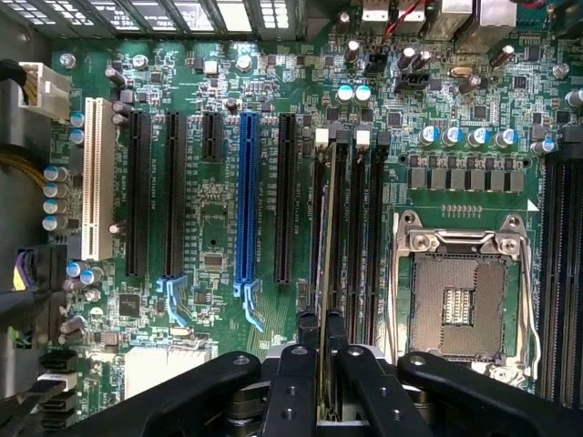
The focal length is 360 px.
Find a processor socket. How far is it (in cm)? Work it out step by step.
Position in the image: (460, 290)
Opposite edges: (389, 285), (529, 289)
Size in pixels = √((529 − 389)² + (289 − 285)²) = 140 px
True size ≈ 7.6 cm
Distance from the camera = focal length × true size ÷ size in pixels = 360 × 7.6 ÷ 140 = 19.5 cm
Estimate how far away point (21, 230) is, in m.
0.19
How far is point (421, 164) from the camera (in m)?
0.19
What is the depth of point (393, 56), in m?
0.19
